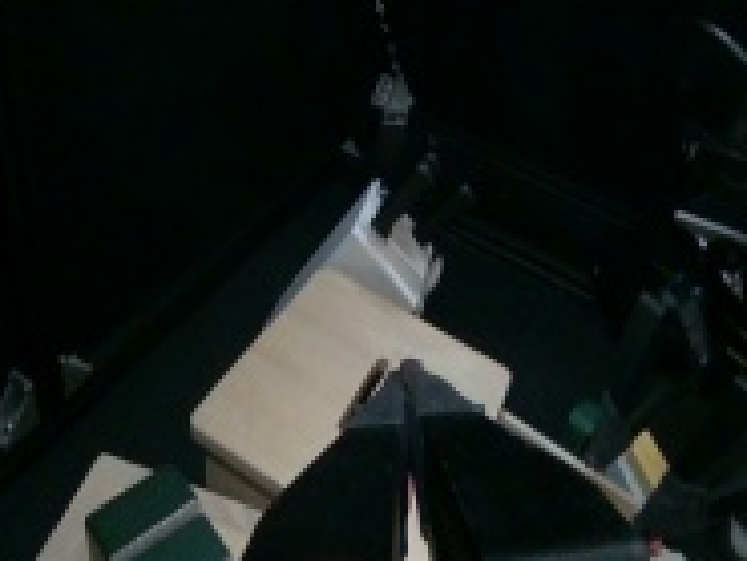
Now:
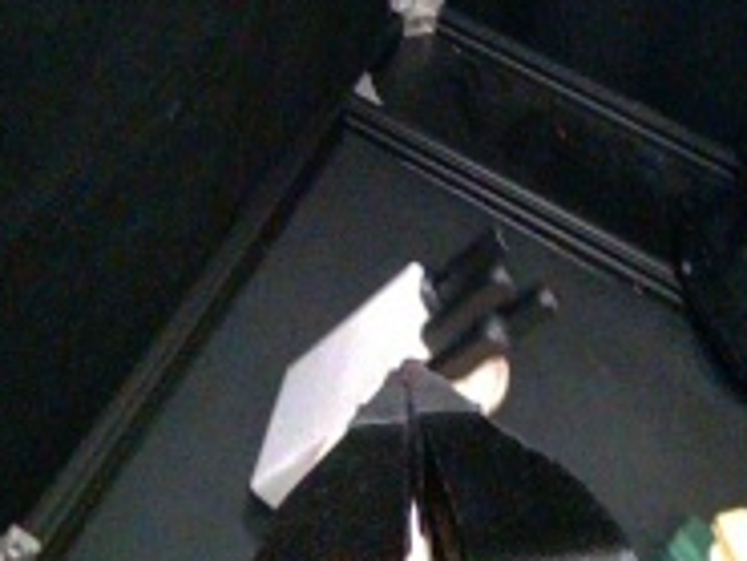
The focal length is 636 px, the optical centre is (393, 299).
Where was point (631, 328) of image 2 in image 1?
[555, 316]
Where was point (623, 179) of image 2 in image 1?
[553, 226]
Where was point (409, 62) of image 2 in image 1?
[386, 138]
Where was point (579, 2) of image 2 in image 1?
[517, 100]
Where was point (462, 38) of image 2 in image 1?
[428, 127]
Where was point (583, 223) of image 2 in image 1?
[518, 246]
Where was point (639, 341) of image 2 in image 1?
[561, 323]
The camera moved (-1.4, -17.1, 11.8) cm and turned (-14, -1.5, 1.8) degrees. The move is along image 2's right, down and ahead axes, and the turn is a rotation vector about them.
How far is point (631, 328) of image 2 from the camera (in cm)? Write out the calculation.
Match in image 1: (555, 316)
Lens distortion: small
Corrected for the turn = (555, 316) rotated by (14, 1.5, -1.8) degrees = (575, 152)
Disparity in y = 152 − 328 = -176 px
Pixels from centre = 152 − 299 = -147 px
Depth = (focal length × move down − pixels from centre × move ahead) ÷ disparity = (636 × (-17.1) − (-147) × 11.8) ÷ (-176) = (-10875.6 − (-1734.6)) ÷ (-176) = -9141 ÷ (-176) = 51.9 cm
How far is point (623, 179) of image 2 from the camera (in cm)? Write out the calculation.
Match in image 1: (553, 226)
Lens distortion: small, but non-square pixels can throw off triangulation
Depth ≈ 61.5 cm
